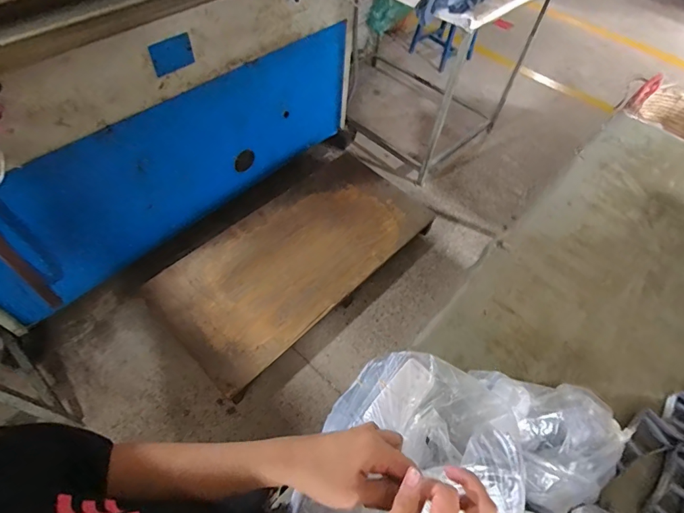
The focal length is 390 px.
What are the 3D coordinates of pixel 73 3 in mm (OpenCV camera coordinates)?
(-714, -673, 1046)

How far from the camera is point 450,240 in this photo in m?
1.971

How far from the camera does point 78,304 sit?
1740 mm

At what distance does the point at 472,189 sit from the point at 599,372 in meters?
1.618

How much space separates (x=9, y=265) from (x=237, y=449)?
4.303 ft

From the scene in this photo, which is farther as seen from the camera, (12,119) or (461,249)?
(461,249)

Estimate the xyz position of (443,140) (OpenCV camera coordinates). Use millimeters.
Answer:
(615, -705, 2378)

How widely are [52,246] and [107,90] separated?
685 mm

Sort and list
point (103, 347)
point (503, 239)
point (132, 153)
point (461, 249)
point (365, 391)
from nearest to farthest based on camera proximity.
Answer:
point (365, 391) < point (503, 239) < point (132, 153) < point (103, 347) < point (461, 249)

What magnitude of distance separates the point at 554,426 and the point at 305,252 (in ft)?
3.953

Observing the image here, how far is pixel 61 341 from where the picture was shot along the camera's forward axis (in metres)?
1.630

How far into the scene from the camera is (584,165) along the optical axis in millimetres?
1168

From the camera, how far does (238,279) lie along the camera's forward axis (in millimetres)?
1655

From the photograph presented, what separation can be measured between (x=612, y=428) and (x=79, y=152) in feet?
5.241

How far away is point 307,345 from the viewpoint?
5.240ft

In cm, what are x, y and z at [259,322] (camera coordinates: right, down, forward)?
(-32.8, 26.4, 155.8)

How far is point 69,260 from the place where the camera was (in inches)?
61.81

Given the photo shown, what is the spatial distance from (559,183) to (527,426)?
78.8cm

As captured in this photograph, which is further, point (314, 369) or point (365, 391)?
point (314, 369)

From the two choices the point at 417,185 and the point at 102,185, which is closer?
the point at 102,185

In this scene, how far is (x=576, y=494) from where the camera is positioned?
60.4 cm

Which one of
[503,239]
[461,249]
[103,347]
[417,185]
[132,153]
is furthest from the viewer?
[417,185]

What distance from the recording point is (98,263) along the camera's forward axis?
5.442ft
